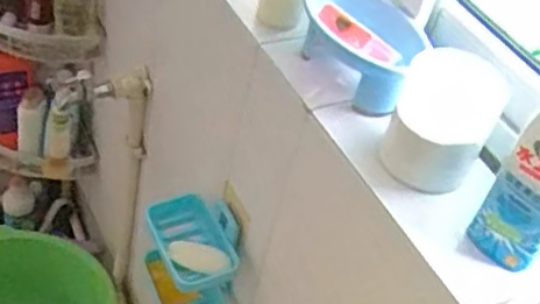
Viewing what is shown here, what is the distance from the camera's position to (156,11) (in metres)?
1.216

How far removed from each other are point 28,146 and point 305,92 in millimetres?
733

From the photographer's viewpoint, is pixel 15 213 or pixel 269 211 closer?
pixel 269 211

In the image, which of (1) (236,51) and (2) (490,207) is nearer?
(2) (490,207)

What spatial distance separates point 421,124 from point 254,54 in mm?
577

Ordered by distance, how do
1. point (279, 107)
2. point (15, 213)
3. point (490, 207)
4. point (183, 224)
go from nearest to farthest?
point (490, 207), point (183, 224), point (279, 107), point (15, 213)

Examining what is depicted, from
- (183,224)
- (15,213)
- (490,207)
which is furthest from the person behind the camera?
(15,213)

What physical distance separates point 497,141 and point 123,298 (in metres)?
0.941

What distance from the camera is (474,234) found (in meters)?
0.648

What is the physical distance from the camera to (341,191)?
4.249 ft

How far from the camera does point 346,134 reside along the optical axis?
73.5 cm

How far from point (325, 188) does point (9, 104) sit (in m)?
0.597

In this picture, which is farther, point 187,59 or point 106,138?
point 106,138

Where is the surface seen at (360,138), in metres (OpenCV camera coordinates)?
(0.086, -0.013, 0.732)

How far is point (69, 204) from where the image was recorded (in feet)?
5.110

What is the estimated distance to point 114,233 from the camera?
1436 millimetres

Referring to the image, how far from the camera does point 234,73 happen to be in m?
1.261

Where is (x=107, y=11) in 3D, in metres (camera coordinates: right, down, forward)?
(-0.260, -0.226, 1.201)

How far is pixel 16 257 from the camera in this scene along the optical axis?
1.414 metres

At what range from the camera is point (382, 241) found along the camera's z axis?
1315mm

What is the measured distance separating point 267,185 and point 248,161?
0.179ft

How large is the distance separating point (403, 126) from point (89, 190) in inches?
36.91

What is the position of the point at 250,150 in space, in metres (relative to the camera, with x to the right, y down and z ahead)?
(-0.033, -0.002, 1.295)
